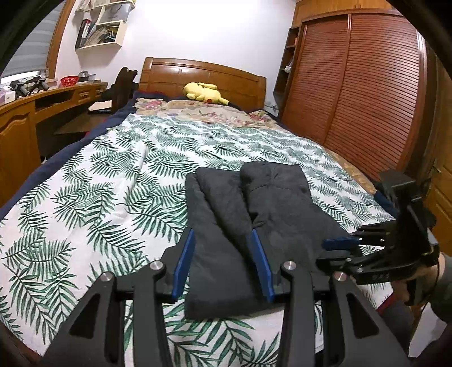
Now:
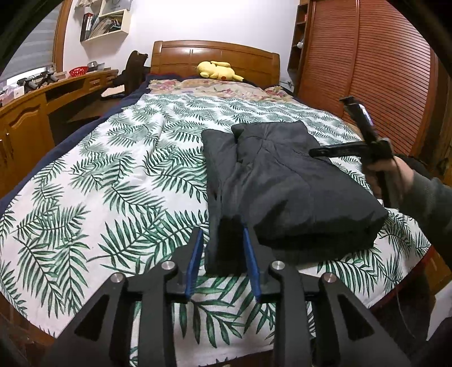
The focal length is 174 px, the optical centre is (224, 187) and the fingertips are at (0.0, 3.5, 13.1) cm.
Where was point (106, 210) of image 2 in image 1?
[90, 250]
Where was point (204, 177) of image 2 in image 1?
[182, 219]
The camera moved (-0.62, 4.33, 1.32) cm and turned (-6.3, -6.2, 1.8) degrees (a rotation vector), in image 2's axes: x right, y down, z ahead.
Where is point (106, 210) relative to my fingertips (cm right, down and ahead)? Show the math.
Same point in image 1: (90, 250)
Lens distortion: too large to triangulate
Estimated depth ≈ 19.7 cm
Right of the camera ≈ -16.3 cm
Down from the camera ≈ 3.1 cm
Offset = (right, down, depth) - fingertips = (-16.3, 3.1, 19.7) - (0.0, 3.5, 13.1) = (-16.3, -0.4, 6.6) cm
Between the fingers? no
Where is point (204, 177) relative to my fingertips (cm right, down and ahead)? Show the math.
Same point in image 1: (182, 219)
Lens distortion: small
Corrected for the turn = (182, 219) rotated by (6.3, 6.2, -1.8) degrees = (203, 200)
Parallax in y = 200 - 177 = 23 px
Pixels from centre = 200 - 187 = 13 px
Depth = (focal length * move down - pixels from centre * move ahead) / parallax = (174 * 4.33 - 13 * 1.32) / 23 = (753.42 - 17.16) / 23 = 736.26 / 23 = 32.0 cm
Right of the camera = (x - centre x) * depth / focal length = (204 - 224) * 32.0 / 174 = -3.7 cm
Down from the camera = (y - centre y) * depth / focal length = (177 - 187) * 32.0 / 174 = -1.8 cm
Offset = (right, down, depth) - fingertips = (-3.7, -1.8, 32.0) - (0.0, 3.5, 13.1) = (-3.7, -5.3, 18.9) cm
Between the fingers? no
